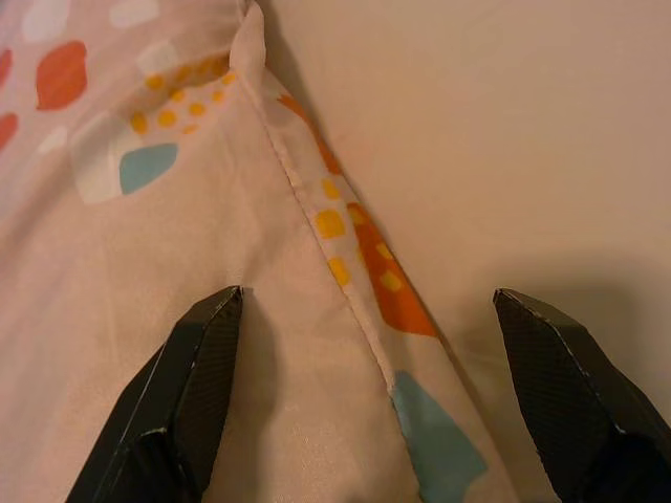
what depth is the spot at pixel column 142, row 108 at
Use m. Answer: 0.142 metres
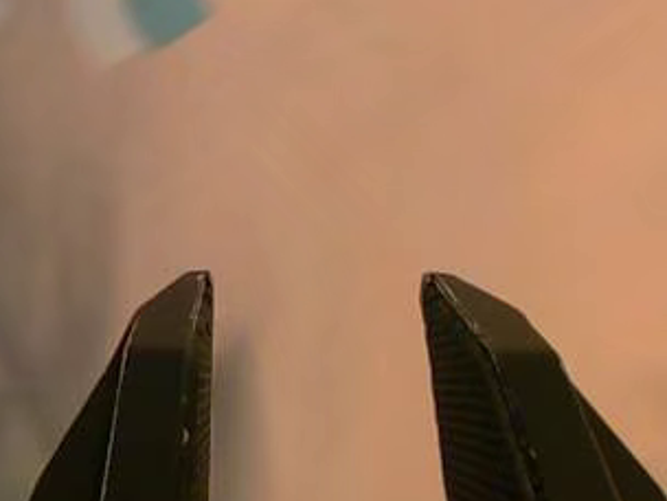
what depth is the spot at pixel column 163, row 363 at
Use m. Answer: 0.088 metres
